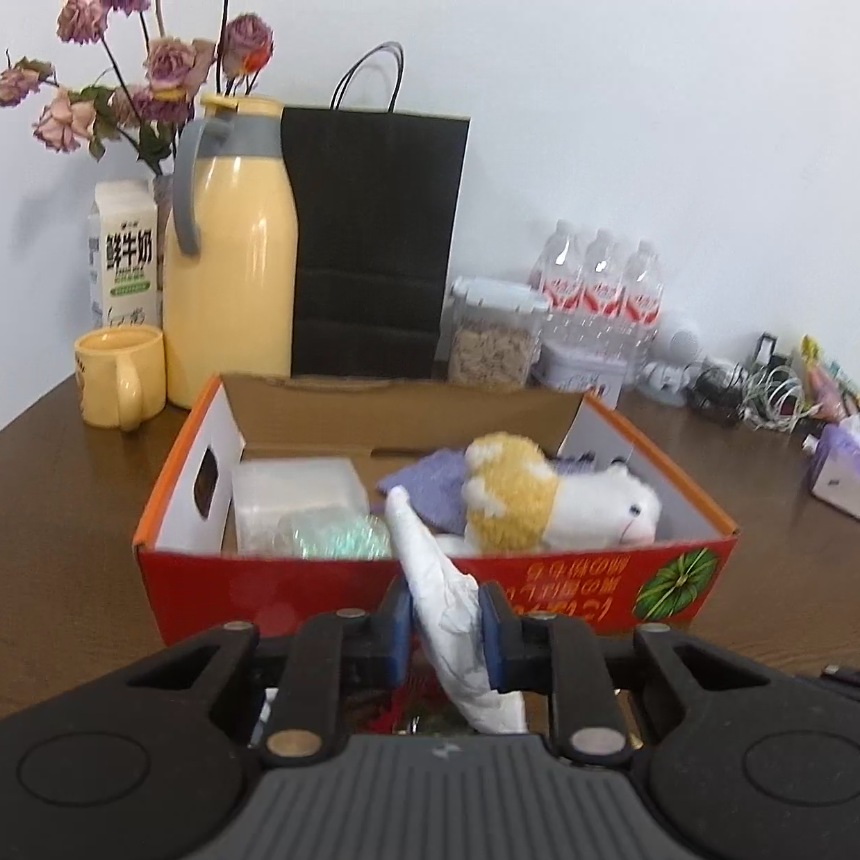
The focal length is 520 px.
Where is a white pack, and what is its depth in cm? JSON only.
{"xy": [448, 611], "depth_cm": 13.3}
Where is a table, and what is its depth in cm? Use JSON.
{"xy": [35, 528], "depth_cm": 28.2}
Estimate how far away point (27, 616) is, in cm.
21.8
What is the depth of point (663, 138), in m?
0.601
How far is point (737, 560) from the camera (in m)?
0.382
